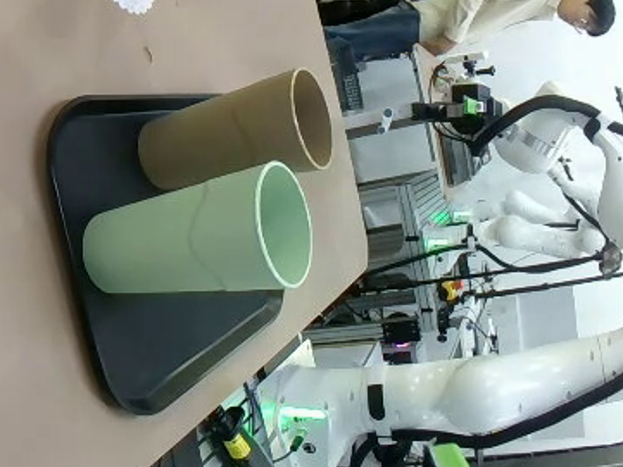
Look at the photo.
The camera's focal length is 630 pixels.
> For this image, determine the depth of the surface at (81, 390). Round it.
Roughly 17 inches from the viewpoint.
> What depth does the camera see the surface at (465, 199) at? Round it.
The surface at (465, 199) sits about 89 inches away.
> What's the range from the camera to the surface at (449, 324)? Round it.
That's 92 inches.
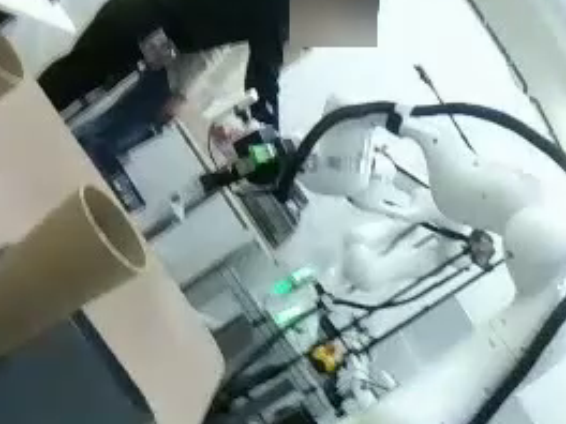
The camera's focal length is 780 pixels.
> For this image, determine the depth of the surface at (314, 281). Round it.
Roughly 94 inches from the viewpoint.
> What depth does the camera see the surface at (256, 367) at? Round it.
The surface at (256, 367) sits about 90 inches away.
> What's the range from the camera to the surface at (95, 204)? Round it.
That's 25 inches.
